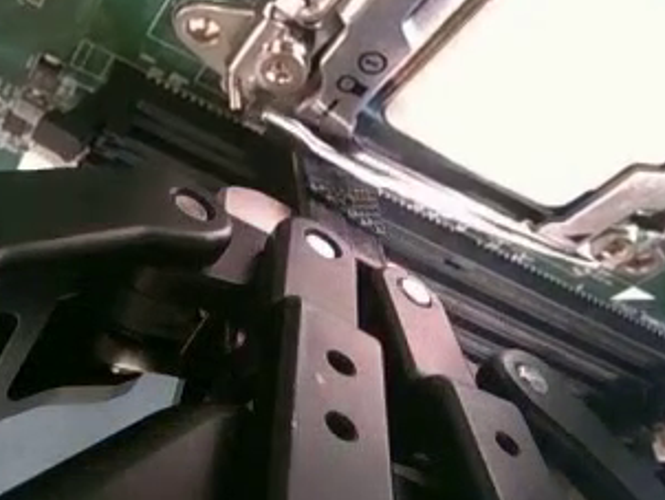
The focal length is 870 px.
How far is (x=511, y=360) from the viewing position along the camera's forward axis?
0.121 m

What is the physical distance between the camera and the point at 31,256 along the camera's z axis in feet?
0.286

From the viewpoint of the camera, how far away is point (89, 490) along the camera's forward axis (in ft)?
0.232

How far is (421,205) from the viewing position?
0.539ft

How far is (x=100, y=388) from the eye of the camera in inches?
4.12

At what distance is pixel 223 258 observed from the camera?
0.116 m

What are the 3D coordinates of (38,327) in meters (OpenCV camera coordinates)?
(-0.034, 0.009, 0.098)

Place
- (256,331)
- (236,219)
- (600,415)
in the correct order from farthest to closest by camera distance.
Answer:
1. (600,415)
2. (236,219)
3. (256,331)

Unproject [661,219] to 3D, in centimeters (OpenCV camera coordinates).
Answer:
(5.7, -0.5, 15.4)

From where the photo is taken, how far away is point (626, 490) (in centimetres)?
10.6

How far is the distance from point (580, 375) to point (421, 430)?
0.107 metres

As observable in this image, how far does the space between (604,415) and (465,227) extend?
67 mm

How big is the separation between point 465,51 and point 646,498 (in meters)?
0.063

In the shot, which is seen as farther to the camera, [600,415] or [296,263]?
[600,415]

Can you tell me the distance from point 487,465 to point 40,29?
0.099 meters

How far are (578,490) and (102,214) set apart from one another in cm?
6.7

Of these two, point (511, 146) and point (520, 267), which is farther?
point (520, 267)

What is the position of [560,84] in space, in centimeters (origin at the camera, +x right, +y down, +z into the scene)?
(3.3, -2.4, 12.7)

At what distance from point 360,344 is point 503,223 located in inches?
2.71

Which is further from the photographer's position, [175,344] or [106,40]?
[106,40]

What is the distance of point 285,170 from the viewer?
0.151m

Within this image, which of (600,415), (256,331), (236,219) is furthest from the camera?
(600,415)

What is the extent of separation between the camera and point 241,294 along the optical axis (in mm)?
113
